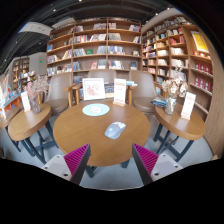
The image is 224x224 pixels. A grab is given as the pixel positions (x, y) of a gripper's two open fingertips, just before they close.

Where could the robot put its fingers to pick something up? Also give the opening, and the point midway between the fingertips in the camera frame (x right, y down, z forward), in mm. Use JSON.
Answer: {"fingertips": [[104, 129], [120, 137]], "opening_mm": 89, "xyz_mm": [0, 101, 398]}

